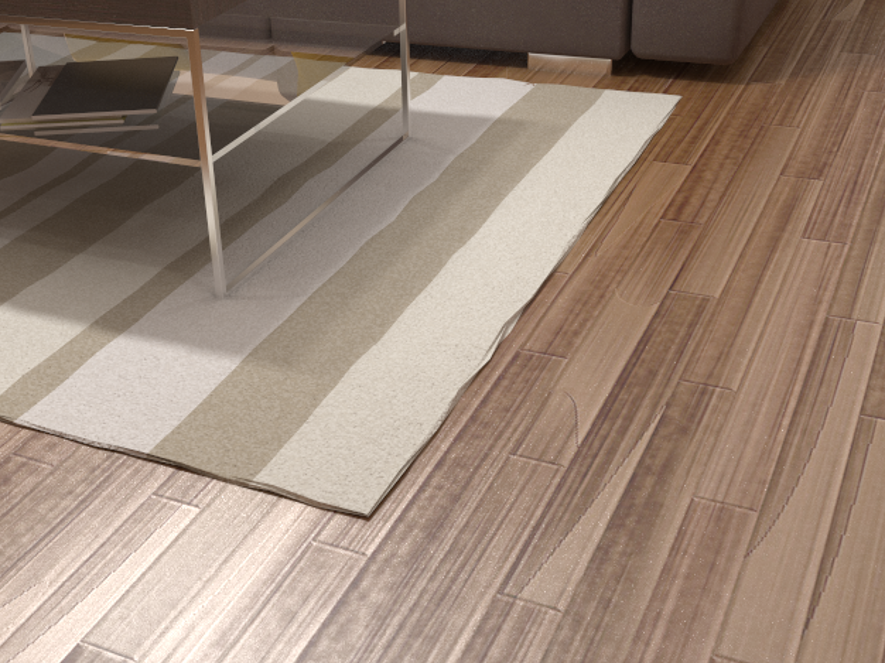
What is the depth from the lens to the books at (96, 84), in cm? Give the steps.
Edges: (33, 116), (178, 59)
True size across the view ≈ 31.4 cm
Size in pixels = √((178 − 33)² + (116 − 59)²) = 156 px
Focal length ≈ 1250 px
Distance from the camera = focal length × true size ÷ size in pixels = 1250 × 31.4 ÷ 156 = 251.6 cm
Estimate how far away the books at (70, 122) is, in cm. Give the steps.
Edges: (0, 124), (125, 122)
True size across the view ≈ 25.6 cm
Size in pixels = √((125 − 0)² + (124 − 122)²) = 125 px
Distance from the camera = focal length × true size ÷ size in pixels = 1250 × 25.6 ÷ 125 = 256.0 cm
